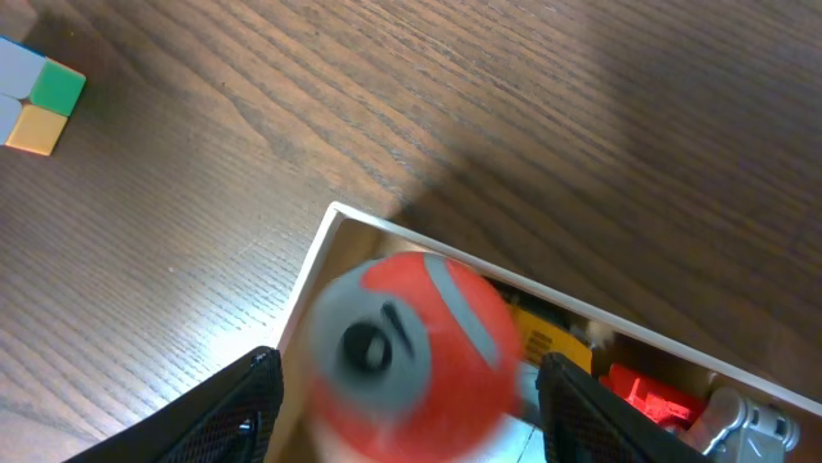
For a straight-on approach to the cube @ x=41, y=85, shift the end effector nineteen centimetres to the left and five centimetres up.
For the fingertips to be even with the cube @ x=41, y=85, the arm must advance fifteen centimetres.
